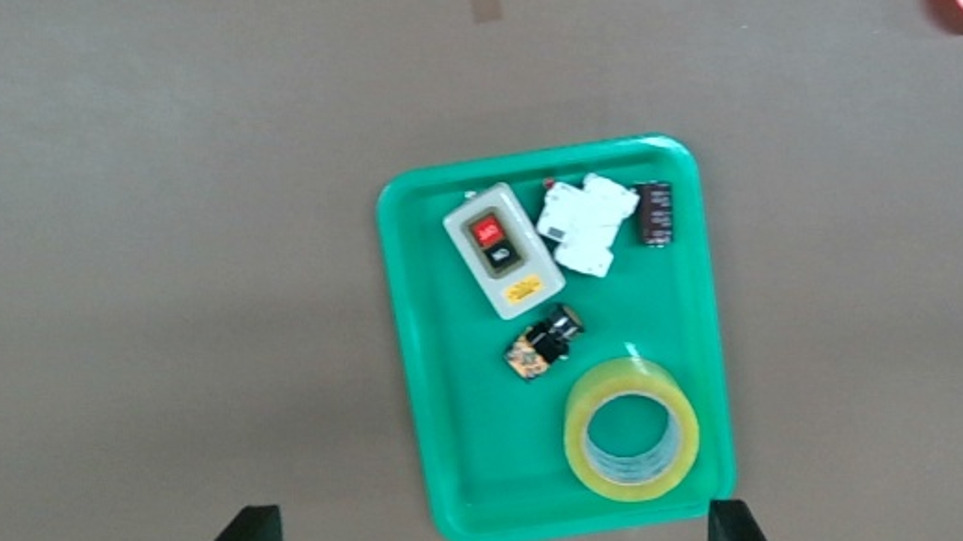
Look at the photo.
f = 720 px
Q1. I'm wondering whether the tape is less wide than 5 cm.
A1. No.

Q2. Looking at the smooth green plastic tray, how wide is it? Reply in plain English.
A2. In reality, the smooth green plastic tray is 26.4 cm wide.

Q3. So how far away from us is the tape in this picture? Reply in plain English.
A3. Relative to the camera, the tape sits at a depth of 60.4 cm.

